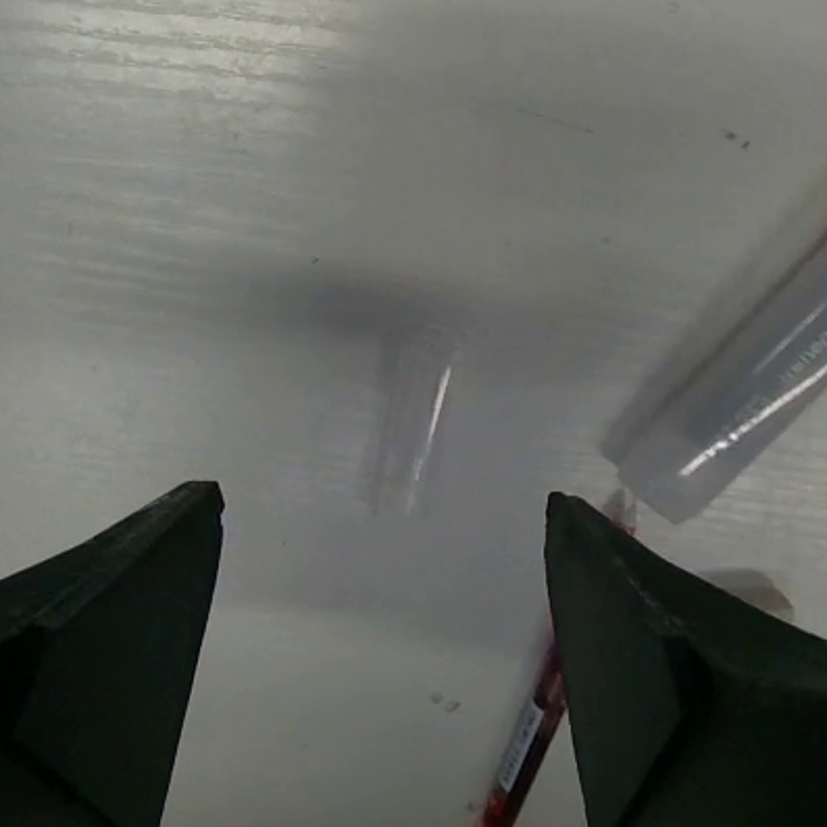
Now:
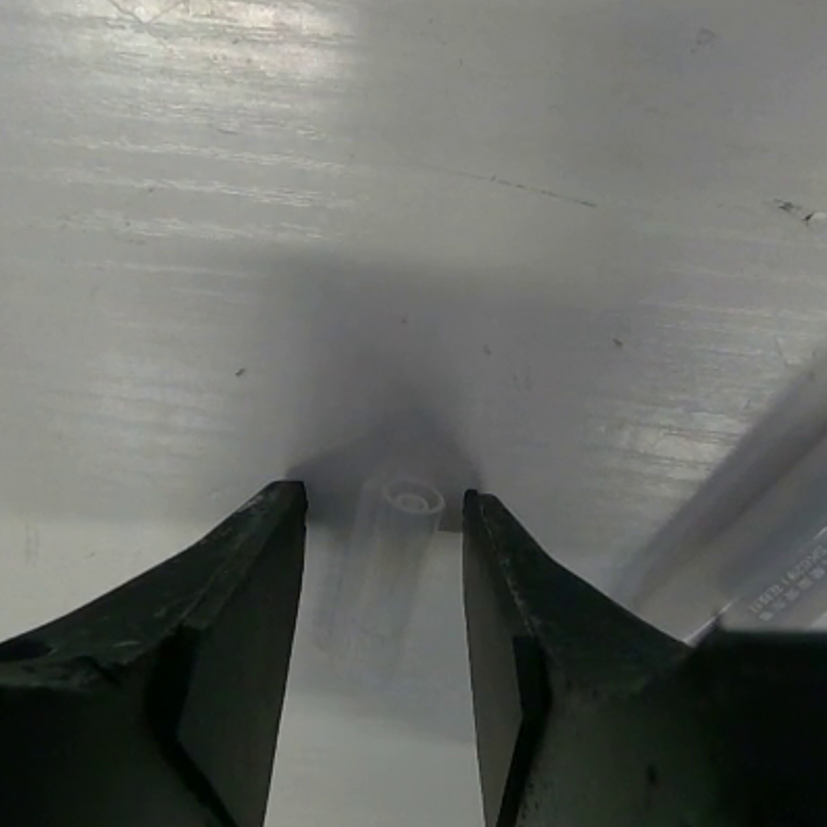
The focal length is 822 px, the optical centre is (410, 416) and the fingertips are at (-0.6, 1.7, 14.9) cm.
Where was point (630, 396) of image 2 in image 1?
[609, 284]
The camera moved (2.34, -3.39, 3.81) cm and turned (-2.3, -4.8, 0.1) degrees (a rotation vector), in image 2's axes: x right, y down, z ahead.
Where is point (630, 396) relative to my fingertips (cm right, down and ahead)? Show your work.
Same point in image 1: (609, 284)
Lens distortion: small
Without the rotation = (609, 284) rotated by (2.3, 4.8, -0.1) degrees = (685, 246)
Shift in y = 246 - 396 = -150 px
Pixels from centre = 246 - 416 = -170 px
Depth = (focal length × move down - pixels from centre × move ahead) / shift = (822 × (-3.39) - (-170) × 3.81) / (-150) = (-2786.58 - (-647.7)) / (-150) = -2138.88 / (-150) = 14.3 cm
Right of the camera = (x - centre x) × depth / focal length = (630 - 410) × 14.3 / 822 = 3.8 cm
Down from the camera = (y - centre y) × depth / focal length = (396 - 416) × 14.3 / 822 = -0.3 cm
From the fingertips = (right, down, depth) - fingertips = (3.8, -0.3, 14.3) - (-0.6, 1.7, 14.9) = (4.4, -2.0, -0.6) cm
Would the fingertips close on that exact spot? maybe
